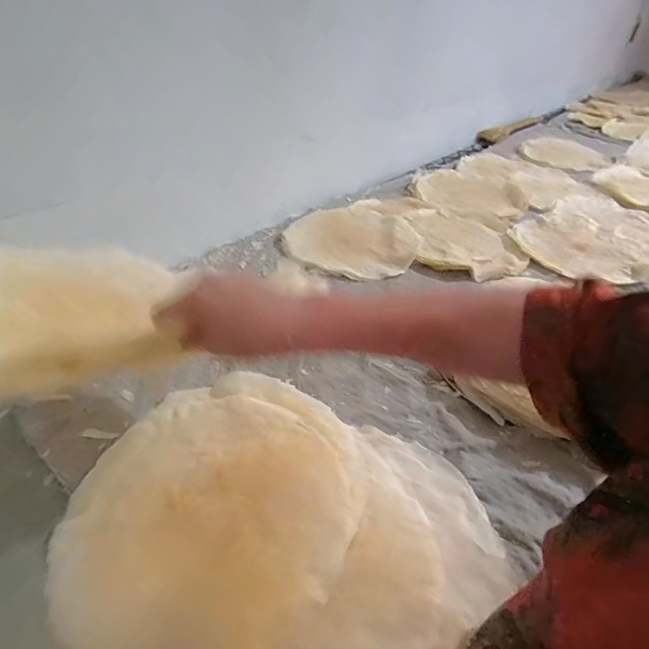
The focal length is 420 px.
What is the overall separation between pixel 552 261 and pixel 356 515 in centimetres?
93.5

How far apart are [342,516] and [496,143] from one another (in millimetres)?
1789

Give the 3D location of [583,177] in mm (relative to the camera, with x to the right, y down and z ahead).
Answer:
(944, -537, 1530)

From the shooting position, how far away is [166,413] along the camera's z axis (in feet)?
2.32

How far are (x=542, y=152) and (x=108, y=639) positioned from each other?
1978 millimetres

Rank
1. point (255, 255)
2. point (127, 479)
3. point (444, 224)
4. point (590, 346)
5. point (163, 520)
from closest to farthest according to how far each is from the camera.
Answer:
point (590, 346) → point (163, 520) → point (127, 479) → point (255, 255) → point (444, 224)

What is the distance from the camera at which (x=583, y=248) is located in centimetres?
121.9

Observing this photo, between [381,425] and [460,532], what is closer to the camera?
[460,532]

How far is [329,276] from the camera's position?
3.491ft

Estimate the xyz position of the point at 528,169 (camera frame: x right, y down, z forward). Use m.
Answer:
(0.770, -0.584, 1.586)

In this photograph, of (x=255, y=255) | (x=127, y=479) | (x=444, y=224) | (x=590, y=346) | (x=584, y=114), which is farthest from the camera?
(x=584, y=114)

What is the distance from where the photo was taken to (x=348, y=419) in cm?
73.0

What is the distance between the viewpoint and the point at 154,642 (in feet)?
1.45

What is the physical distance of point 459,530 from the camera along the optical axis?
574 millimetres

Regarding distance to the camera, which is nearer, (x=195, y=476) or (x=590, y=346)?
(x=590, y=346)

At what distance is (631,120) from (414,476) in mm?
2145

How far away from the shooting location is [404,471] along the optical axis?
0.64 metres

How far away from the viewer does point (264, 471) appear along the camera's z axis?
61.7cm

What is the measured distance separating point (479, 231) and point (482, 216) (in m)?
0.11

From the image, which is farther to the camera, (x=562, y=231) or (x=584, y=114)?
(x=584, y=114)

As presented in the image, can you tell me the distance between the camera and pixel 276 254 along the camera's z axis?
1151 millimetres

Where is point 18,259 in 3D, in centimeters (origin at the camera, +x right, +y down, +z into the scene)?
(-33.5, -7.1, 46.0)

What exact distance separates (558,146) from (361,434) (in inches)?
65.20
